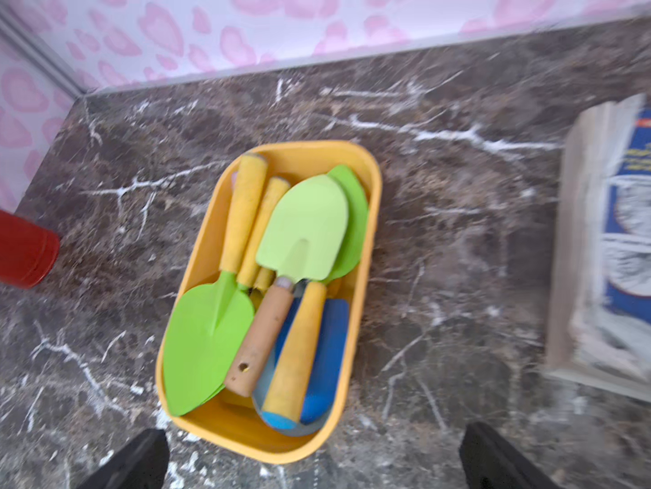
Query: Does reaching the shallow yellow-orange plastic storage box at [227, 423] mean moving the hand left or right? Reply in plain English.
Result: Relative to the end effector, the shallow yellow-orange plastic storage box falls on the left.
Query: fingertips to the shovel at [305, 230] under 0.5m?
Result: yes
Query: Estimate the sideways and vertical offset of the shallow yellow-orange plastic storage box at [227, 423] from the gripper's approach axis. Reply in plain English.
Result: To line the gripper up with the shallow yellow-orange plastic storage box at [227, 423] in its own frame, it should move 0.068m left and 0.124m down.
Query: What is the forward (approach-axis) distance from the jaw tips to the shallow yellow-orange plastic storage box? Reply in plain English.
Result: The approach depth from the fingertips to the shallow yellow-orange plastic storage box is about 0.106m.
